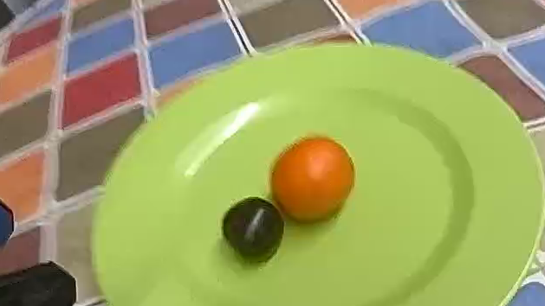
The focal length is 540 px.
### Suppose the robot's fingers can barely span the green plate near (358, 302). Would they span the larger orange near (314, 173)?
yes

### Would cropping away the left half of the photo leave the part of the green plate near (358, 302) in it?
yes

